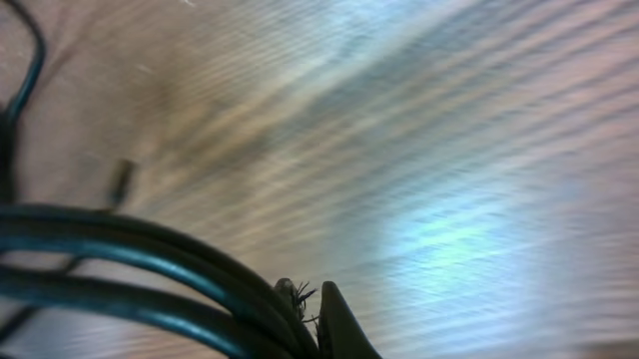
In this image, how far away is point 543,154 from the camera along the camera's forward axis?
0.140m

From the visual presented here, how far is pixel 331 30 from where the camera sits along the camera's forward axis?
0.143 m

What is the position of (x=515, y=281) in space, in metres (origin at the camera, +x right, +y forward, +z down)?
(0.100, 0.162, 0.052)

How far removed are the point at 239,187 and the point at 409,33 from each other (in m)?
0.115

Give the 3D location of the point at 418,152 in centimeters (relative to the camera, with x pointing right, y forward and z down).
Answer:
(4.8, 15.2, -1.2)

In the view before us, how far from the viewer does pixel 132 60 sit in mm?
169

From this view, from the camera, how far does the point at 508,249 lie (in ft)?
0.517

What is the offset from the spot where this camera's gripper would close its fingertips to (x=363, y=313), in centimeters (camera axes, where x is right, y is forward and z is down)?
(2.8, 9.5, 4.5)

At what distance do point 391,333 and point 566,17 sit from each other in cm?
17.5

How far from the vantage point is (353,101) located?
151mm

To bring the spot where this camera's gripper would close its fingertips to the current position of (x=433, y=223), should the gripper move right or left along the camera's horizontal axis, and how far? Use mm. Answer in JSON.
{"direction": "right", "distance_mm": 59}

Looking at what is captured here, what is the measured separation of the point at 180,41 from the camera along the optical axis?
16.0 cm

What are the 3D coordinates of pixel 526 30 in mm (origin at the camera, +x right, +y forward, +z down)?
(83, 127, -58)

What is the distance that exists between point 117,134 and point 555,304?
253mm

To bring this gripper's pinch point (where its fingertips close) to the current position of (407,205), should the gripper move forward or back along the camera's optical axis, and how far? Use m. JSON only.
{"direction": "forward", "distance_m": 0.067}

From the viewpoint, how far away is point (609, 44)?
12.2 centimetres

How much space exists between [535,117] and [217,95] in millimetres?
147

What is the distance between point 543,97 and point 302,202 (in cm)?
12.0

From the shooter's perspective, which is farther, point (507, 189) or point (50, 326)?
point (50, 326)

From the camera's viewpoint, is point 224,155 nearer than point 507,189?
No

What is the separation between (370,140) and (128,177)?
14.7 cm

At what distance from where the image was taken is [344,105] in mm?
152

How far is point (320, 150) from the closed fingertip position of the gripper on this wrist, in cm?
8.3

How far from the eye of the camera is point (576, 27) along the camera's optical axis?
123 mm

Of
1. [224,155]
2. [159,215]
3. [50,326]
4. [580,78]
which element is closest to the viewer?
[580,78]

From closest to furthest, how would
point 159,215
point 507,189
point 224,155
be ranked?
1. point 507,189
2. point 224,155
3. point 159,215

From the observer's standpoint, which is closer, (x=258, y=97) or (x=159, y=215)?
(x=258, y=97)
